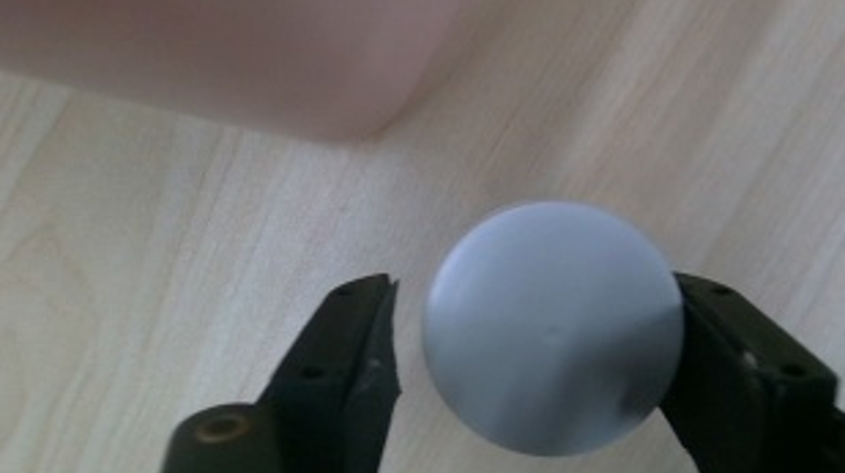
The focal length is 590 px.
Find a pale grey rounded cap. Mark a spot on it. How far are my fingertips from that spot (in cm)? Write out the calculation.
Where the fingertips would meet: pixel (524, 315), depth: about 11.2 cm
Pale grey rounded cap: pixel (553, 323), depth: about 8.9 cm
Forward = object depth - fingertip depth = 8.9 - 11.2 = -2.3 cm
Right of the fingertips: about 0.2 cm
Down from the fingertips: about 0.0 cm
Straight-line distance = sqrt(forward^2 + right^2 + down^2) = sqrt((-2.3)^2 + 0.2^2 + 0.0^2) = 2.3 cm
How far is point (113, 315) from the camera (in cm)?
14.9
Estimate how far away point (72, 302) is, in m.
0.148
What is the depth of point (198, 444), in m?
0.065
